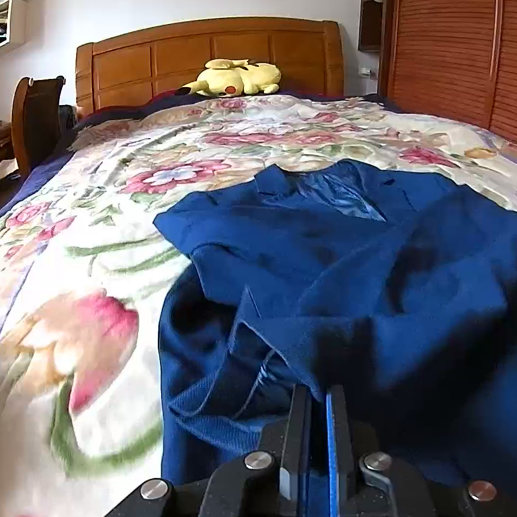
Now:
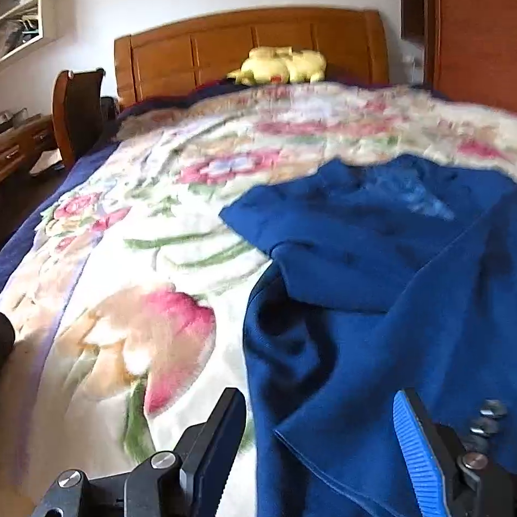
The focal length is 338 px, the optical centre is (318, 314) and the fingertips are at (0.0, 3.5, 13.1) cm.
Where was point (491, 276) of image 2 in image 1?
[409, 274]
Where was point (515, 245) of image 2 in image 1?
[444, 244]
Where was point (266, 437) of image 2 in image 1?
[173, 433]
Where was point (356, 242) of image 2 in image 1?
[275, 245]
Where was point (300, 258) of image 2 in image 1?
[216, 259]
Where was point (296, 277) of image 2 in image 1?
[211, 278]
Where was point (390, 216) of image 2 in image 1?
[317, 219]
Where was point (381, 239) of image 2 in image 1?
[302, 241]
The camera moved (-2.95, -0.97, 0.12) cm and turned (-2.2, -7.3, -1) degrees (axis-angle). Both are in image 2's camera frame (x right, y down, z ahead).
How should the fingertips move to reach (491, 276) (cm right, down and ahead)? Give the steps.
In image 1: (409, 274)
Lens distortion: too large to triangulate
Depth by eye ≈ 23.1 cm
Right of the camera ≈ 13.1 cm
Down from the camera ≈ -2.8 cm
From the fingertips = (right, down, depth) - fingertips = (13.1, -2.8, 23.1) - (0.0, 3.5, 13.1) = (13.1, -6.3, 10.0) cm
Between the fingers? no
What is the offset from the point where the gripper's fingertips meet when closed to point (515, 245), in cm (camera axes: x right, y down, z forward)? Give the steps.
In image 1: (444, 244)
Lens distortion: too large to triangulate
Depth by eye ≈ 27.4 cm
Right of the camera ≈ 18.6 cm
Down from the camera ≈ -6.5 cm
From the fingertips = (right, down, depth) - fingertips = (18.6, -6.5, 27.4) - (0.0, 3.5, 13.1) = (18.6, -10.0, 14.3) cm
Between the fingers? no
